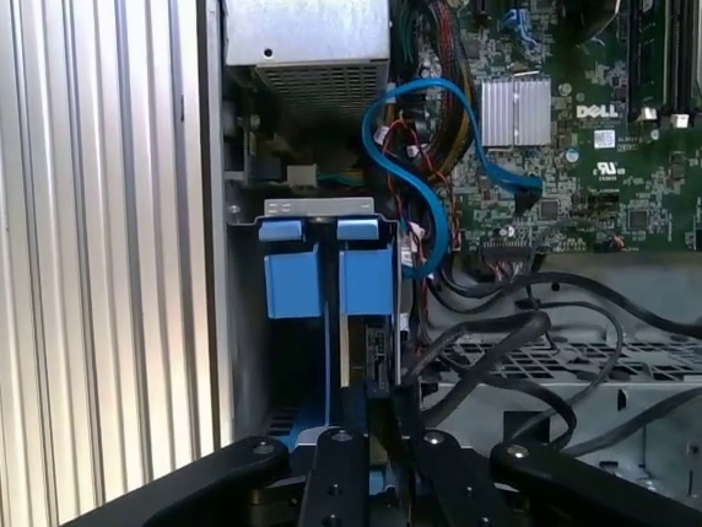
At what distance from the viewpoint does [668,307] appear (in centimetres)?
34.3

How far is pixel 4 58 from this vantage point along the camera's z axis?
0.347 m

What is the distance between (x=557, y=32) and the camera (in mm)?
316

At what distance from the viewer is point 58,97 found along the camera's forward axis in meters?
0.348

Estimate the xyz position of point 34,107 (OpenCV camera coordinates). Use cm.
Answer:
(-23.4, -11.6, 34.8)

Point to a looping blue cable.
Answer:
(408,177)

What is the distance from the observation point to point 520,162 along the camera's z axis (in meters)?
0.324

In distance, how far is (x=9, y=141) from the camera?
1.152ft

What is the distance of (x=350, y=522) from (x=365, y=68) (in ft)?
0.536

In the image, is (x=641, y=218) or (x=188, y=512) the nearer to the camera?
(x=188, y=512)

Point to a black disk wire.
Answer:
(507, 345)

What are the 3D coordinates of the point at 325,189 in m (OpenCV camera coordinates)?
(-0.014, -0.041, 0.269)

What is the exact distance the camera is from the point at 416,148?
28.8 centimetres

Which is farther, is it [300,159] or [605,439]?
[300,159]

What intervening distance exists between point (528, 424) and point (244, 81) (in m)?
0.214

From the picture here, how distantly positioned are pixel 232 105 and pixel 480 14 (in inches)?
7.96

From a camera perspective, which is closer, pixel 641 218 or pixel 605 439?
pixel 605 439

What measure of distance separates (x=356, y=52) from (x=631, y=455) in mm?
240

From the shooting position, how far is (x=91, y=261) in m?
0.356
